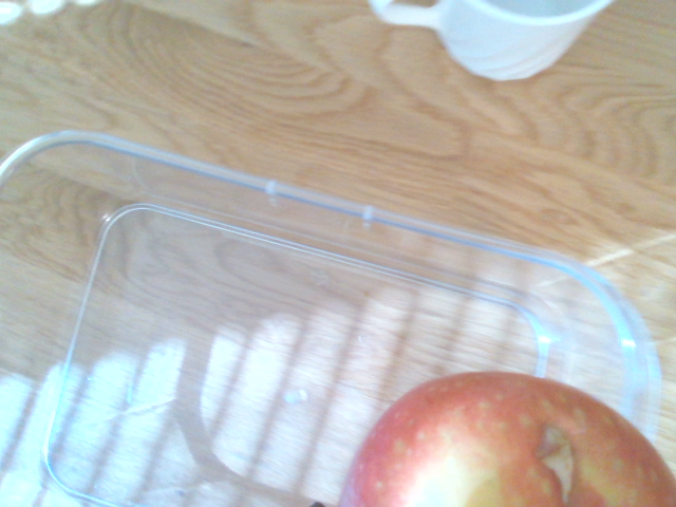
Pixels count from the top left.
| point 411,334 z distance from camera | 311 mm |
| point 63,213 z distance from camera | 325 mm |
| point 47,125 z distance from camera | 330 mm |
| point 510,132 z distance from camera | 316 mm |
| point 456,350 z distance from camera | 309 mm |
